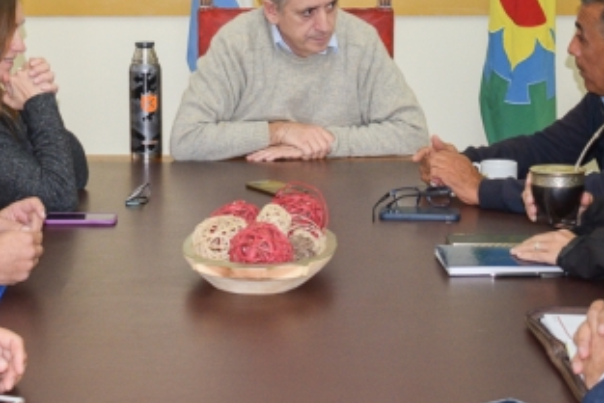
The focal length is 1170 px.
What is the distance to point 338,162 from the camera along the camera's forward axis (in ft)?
9.66

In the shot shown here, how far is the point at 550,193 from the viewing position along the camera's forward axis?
223cm

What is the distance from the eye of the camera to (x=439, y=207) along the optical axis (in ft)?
8.05

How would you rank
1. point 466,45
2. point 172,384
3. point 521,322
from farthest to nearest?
1. point 466,45
2. point 521,322
3. point 172,384

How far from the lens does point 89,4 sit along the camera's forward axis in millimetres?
4337

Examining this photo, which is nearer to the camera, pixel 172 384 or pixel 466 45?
pixel 172 384

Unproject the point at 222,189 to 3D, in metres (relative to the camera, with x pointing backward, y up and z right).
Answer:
(-2.58, 0.03, -0.17)

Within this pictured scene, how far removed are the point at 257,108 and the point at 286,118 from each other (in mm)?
91

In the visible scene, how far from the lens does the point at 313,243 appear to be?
185cm

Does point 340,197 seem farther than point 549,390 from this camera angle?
Yes

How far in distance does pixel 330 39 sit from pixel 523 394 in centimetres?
210

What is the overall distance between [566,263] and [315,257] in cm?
40

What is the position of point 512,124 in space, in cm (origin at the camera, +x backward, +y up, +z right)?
(-436, 28, 77)

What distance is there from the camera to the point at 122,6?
436 cm

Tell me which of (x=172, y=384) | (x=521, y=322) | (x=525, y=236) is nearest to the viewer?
(x=172, y=384)

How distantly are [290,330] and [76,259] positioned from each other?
525mm

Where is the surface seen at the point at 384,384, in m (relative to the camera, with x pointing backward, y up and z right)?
(-1.44, -0.22, 0.10)

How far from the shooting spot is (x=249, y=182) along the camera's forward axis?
2637mm

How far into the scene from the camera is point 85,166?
2.66 metres

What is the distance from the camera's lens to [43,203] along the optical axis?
2.33 m

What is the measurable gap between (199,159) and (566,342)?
62.2 inches

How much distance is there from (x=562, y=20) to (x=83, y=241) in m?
2.94

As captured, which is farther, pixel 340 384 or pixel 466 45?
pixel 466 45
